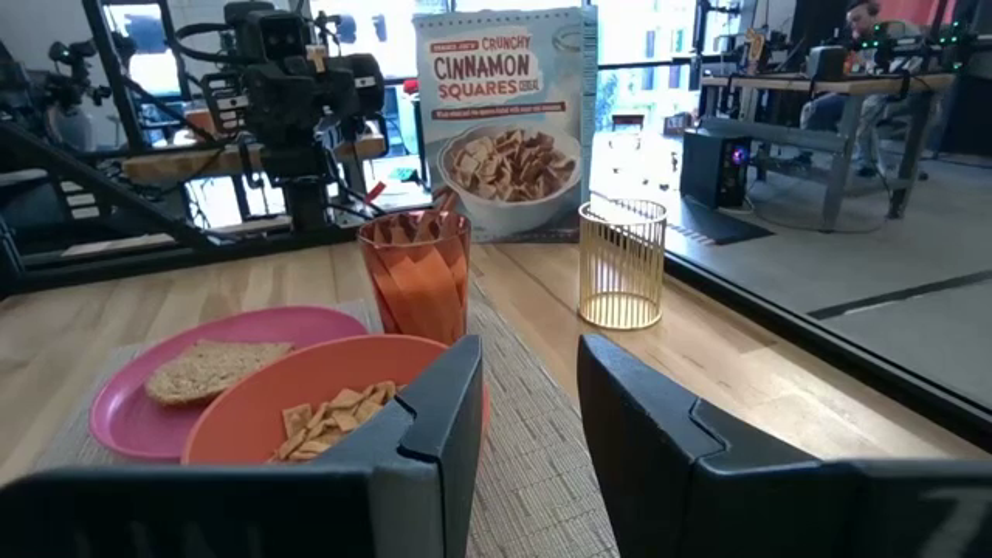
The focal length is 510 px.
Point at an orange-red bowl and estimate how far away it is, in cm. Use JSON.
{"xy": [236, 436], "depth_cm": 27.6}
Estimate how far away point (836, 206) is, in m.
2.992
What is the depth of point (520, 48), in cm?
63.3
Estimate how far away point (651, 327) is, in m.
0.427
